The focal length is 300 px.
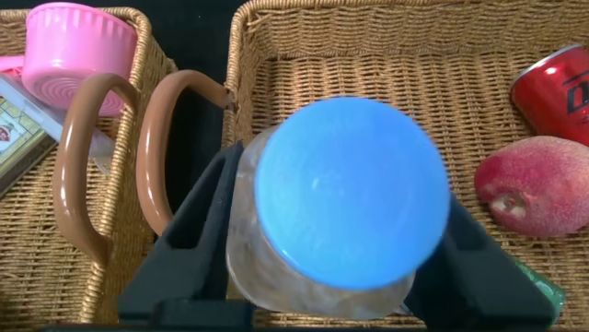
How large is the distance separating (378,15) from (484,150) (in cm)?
15.4

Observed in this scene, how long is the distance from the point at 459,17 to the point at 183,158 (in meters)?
0.285

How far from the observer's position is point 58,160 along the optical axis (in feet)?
0.474

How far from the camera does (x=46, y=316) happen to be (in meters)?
0.236

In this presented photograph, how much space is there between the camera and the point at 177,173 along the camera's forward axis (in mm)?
283

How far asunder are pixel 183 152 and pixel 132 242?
0.328 ft

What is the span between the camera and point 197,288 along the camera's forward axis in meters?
0.067

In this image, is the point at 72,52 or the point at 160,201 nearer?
the point at 160,201

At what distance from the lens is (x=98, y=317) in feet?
0.582

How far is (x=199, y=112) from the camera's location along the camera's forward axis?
30.3 centimetres

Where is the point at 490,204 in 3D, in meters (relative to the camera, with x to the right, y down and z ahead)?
(0.151, 0.027, 0.227)

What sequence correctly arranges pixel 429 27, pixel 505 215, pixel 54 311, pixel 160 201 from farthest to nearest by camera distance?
pixel 429 27, pixel 54 311, pixel 505 215, pixel 160 201

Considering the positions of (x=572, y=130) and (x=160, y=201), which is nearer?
(x=160, y=201)

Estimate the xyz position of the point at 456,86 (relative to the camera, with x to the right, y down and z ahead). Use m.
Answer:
(0.161, -0.081, 0.290)

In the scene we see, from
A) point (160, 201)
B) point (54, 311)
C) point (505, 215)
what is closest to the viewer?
point (160, 201)

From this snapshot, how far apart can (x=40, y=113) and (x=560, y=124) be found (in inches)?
16.81

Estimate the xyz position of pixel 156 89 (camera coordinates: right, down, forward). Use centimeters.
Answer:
(-7.3, -4.2, 16.0)

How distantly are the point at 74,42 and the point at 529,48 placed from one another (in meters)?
0.411

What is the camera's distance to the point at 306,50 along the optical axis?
0.303 metres

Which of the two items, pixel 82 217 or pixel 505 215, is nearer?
pixel 82 217

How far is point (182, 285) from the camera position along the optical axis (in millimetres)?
67

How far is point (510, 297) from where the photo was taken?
67mm

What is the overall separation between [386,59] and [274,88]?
0.118 meters
